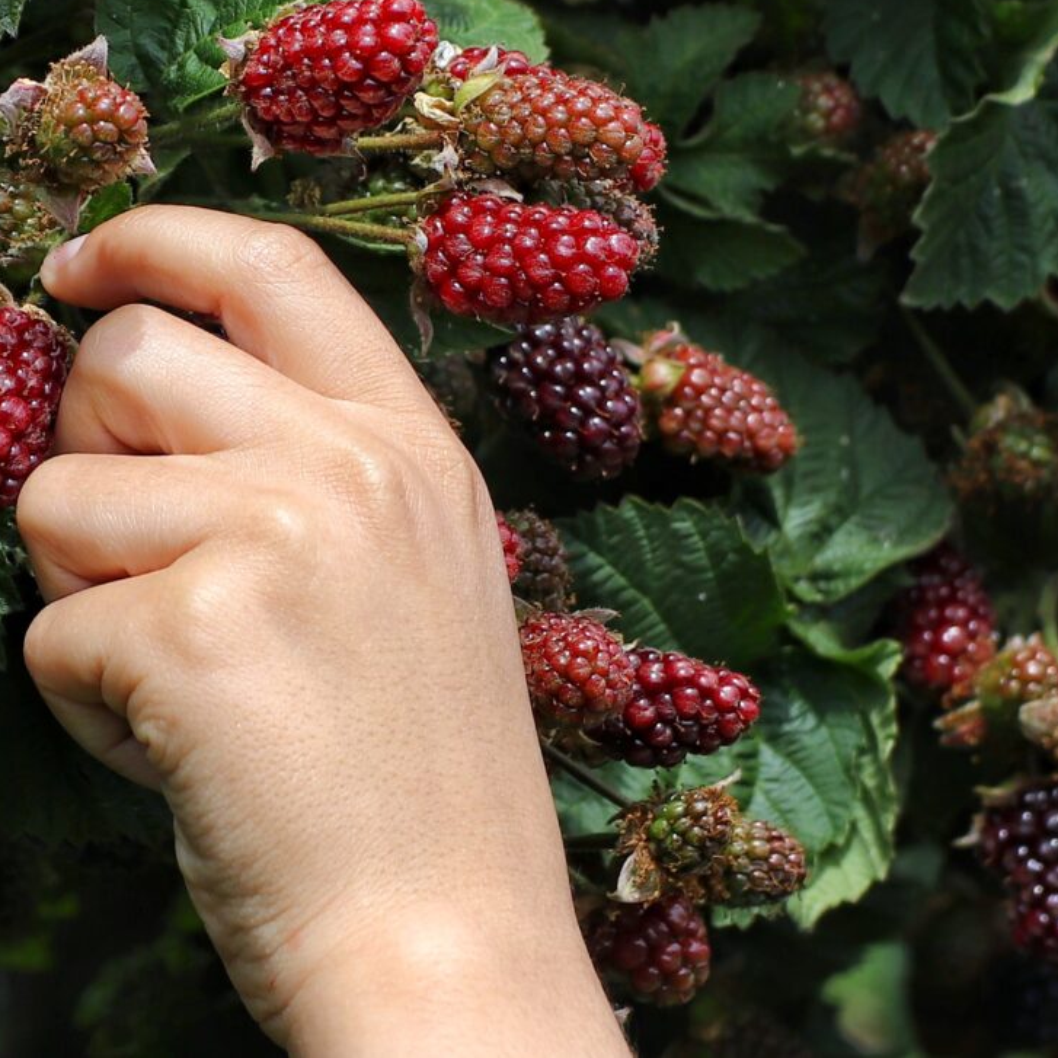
1. How wide should I open the fingers to get around the red unripe blackberry at (523, 258)? Tell me briefly.
The red unripe blackberry at (523, 258): about 0.016 m.
2. Check the length of the red unripe blackberry at (523, 258). Tell me briefly.
About 0.029 m, I think.
